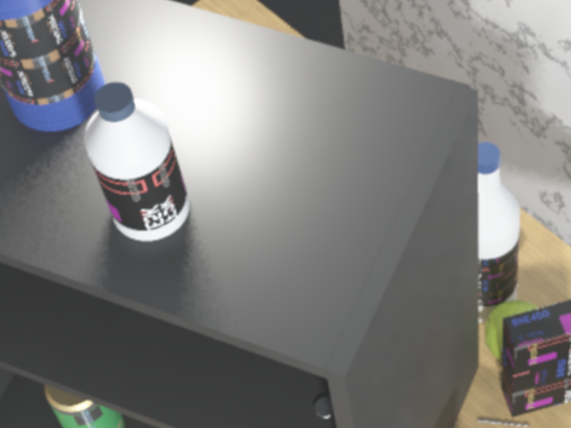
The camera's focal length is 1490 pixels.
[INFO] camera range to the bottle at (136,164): 3.8 ft
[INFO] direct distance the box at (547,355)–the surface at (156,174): 2.0 ft
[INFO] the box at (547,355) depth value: 5.3 ft
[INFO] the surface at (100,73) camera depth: 4.4 ft
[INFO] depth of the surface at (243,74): 4.4 ft
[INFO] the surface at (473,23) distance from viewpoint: 6.9 ft
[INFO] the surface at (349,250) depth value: 4.1 ft
